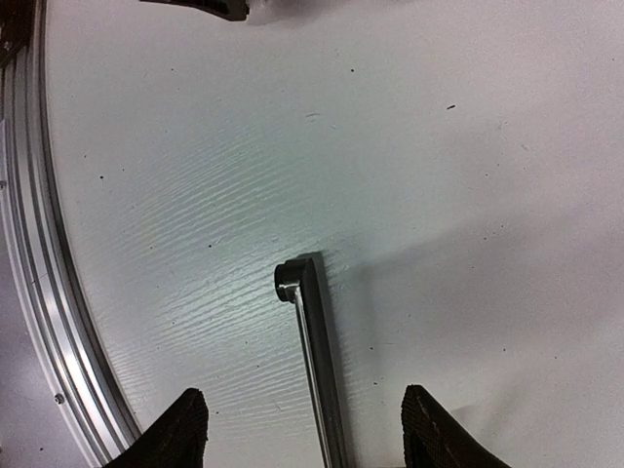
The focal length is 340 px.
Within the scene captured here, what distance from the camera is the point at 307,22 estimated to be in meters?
0.212

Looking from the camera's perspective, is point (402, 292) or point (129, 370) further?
point (129, 370)

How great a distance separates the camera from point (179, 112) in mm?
233

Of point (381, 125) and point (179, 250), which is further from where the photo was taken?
point (179, 250)

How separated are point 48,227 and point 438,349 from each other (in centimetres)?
34.3

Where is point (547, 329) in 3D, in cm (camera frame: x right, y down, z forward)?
(16.5, 6.4, 18.1)

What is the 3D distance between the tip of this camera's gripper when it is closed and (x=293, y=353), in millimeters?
127

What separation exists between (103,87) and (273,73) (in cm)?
16.8

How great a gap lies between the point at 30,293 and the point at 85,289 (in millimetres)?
85

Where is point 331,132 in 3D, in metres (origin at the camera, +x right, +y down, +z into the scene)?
(0.017, -0.067, 0.211)

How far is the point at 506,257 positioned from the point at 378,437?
151 mm

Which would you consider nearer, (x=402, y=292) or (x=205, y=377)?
(x=402, y=292)

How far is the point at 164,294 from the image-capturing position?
9.33 inches

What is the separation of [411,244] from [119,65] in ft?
0.945

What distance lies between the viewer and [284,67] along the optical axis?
0.216 metres

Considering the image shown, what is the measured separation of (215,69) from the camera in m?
0.227

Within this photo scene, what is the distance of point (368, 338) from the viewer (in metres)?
0.207

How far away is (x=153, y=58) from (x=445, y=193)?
0.253 meters

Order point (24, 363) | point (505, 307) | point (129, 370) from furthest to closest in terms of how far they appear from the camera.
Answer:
1. point (24, 363)
2. point (129, 370)
3. point (505, 307)

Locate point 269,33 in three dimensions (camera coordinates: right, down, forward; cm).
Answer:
(-2.6, -15.0, 21.8)

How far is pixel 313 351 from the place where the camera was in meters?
0.199

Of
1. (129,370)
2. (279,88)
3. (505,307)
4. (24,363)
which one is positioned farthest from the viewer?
(24,363)

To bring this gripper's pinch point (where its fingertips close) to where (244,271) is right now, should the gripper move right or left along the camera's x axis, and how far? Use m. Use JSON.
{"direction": "left", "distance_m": 0.043}

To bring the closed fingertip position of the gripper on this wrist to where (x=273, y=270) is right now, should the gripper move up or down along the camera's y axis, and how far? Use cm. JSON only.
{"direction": "up", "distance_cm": 2.8}

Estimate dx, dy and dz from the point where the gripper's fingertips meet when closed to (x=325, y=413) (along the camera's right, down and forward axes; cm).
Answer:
(1.1, 6.6, 10.6)

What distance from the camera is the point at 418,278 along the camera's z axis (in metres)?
0.200

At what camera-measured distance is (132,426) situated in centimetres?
24.7
